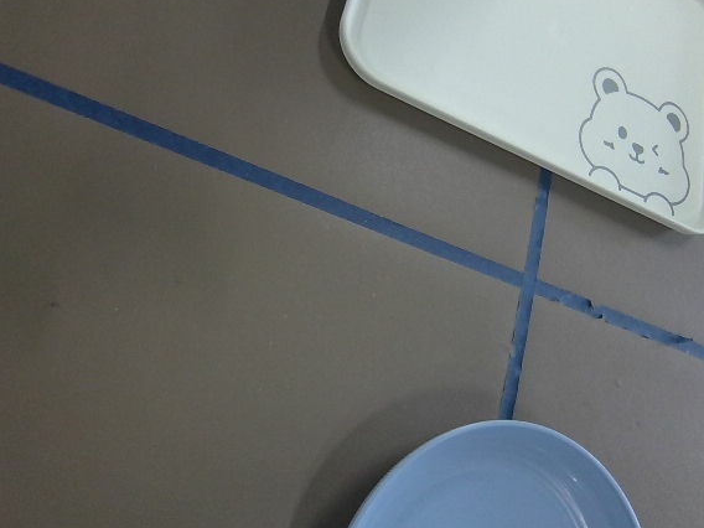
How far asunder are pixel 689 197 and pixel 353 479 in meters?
0.323

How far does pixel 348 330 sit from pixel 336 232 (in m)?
0.054

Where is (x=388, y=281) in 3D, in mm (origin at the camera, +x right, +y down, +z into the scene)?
(21, 10, 325)

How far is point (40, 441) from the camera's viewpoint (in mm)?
248

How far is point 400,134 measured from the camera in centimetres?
34.4

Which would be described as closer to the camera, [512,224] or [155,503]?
[155,503]

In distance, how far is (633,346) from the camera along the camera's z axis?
0.387 meters

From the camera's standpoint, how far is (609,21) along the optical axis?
427mm

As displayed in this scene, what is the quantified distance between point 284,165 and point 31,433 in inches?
6.90

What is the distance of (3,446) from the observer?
9.53 inches

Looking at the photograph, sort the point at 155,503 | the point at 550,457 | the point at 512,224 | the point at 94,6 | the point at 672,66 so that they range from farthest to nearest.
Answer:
the point at 672,66, the point at 512,224, the point at 550,457, the point at 94,6, the point at 155,503

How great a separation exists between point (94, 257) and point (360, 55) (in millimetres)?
184

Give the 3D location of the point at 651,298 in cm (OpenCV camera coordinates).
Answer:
(20.5, 2.3, 40.0)

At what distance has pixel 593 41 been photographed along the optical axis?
0.417m

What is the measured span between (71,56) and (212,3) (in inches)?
3.18

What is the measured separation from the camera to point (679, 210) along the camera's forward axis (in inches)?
16.65

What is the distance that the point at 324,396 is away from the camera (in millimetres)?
300

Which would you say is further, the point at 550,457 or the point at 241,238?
the point at 550,457

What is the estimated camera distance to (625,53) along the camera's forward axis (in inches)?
16.85

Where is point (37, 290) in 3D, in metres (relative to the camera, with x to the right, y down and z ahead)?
(-0.141, 0.012, 0.256)

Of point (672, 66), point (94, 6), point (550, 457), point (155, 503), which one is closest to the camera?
point (155, 503)

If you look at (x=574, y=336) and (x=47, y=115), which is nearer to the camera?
(x=47, y=115)

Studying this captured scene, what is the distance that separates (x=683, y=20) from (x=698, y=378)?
0.920ft
